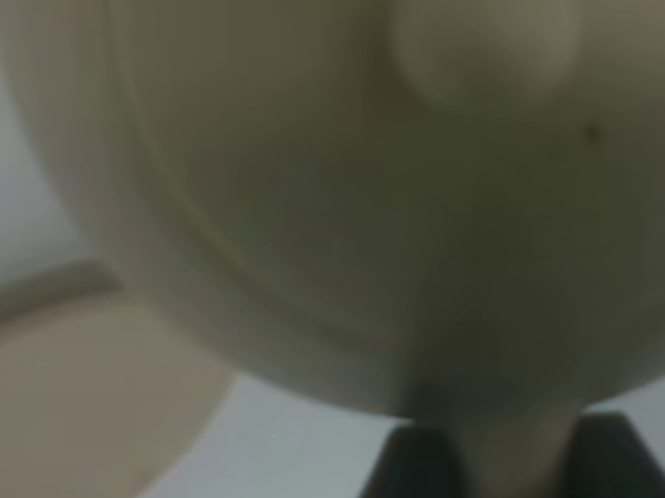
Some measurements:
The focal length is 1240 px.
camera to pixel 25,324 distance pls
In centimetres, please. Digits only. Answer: 27.1
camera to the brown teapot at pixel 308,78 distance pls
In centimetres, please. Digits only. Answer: 12.3
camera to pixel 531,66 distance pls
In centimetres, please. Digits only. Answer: 12.1
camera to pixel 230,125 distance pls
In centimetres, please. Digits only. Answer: 12.5
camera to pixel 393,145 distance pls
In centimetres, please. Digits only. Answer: 12.5
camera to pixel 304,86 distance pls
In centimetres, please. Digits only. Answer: 12.4
